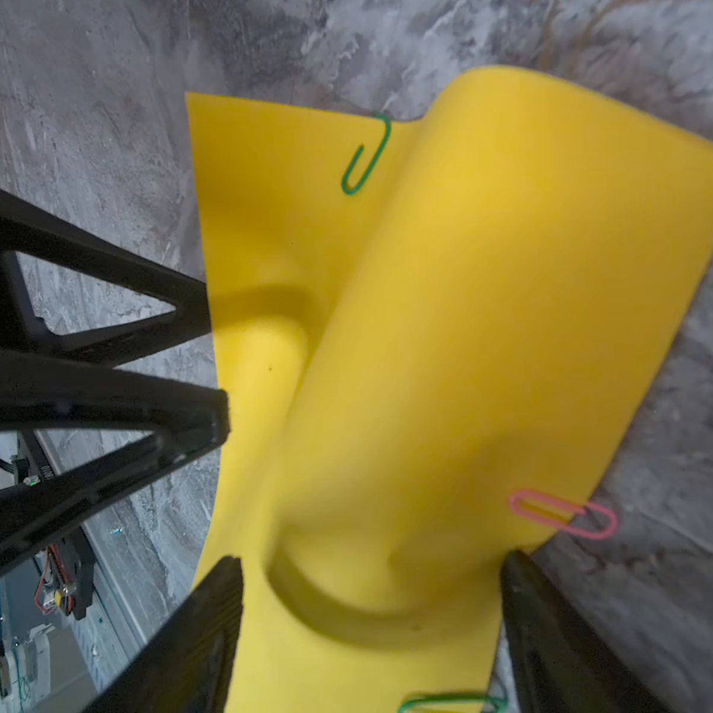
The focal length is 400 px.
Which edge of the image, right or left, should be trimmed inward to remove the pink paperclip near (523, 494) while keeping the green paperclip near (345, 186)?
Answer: right
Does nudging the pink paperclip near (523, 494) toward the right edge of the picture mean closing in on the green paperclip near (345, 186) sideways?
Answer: no
